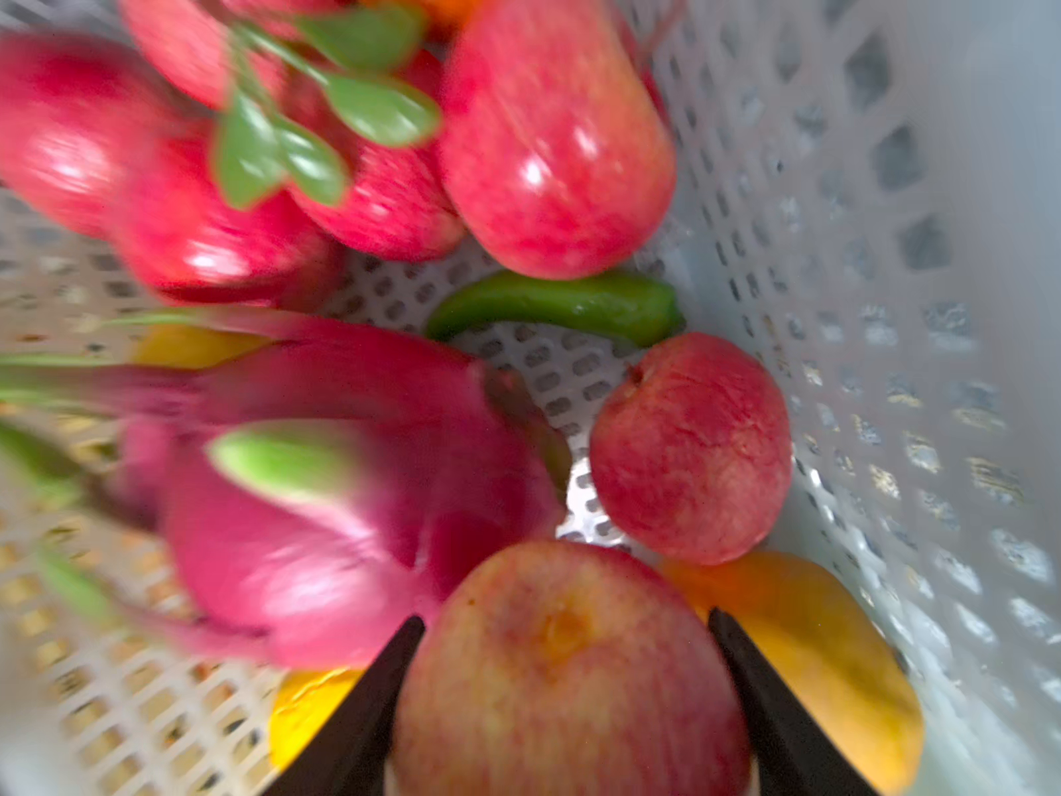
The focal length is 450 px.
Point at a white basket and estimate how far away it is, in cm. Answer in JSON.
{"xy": [949, 236], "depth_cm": 5.1}
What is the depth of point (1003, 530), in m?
0.061
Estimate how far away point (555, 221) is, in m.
0.098
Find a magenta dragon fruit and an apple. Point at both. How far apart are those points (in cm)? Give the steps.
Magenta dragon fruit: pixel (330, 468), depth ≈ 9.1 cm
Apple: pixel (569, 689), depth ≈ 6.6 cm
Gap across the image ≈ 5.5 cm
Depth gap = 9.1 - 6.6 = 2.5 cm
Total distance = sqrt(gap across the image^2 + depth gap^2) = sqrt(5.5^2 + 2.5^2) = 6.0 cm
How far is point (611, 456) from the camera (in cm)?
10.9
